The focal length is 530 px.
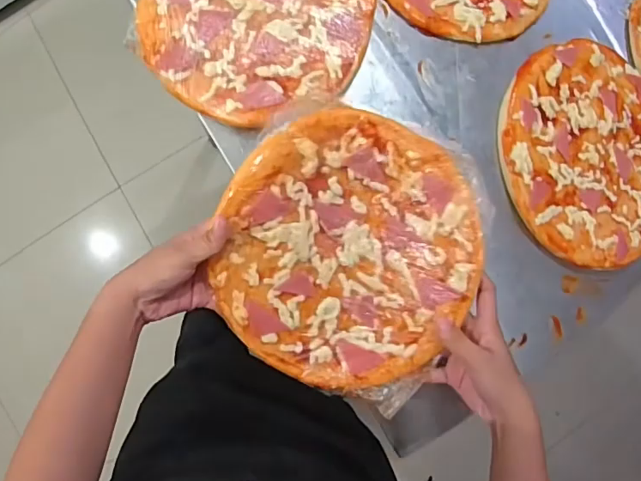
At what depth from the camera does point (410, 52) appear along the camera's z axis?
545 mm

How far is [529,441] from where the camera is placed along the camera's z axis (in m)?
0.400

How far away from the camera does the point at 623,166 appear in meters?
0.555

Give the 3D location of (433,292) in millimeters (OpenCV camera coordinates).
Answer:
(100, 45, 457)

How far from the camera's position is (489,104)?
0.548 metres

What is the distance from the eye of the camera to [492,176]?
0.546 m

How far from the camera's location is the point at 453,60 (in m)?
0.548

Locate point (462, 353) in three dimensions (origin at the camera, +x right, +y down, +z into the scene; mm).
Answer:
(126, 96, 439)

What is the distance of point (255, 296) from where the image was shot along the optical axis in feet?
1.484

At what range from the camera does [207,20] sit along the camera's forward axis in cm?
50.8

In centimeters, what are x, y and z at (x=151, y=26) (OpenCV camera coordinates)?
(-17.0, -22.6, 49.7)

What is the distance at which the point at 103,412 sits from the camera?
1.223 ft
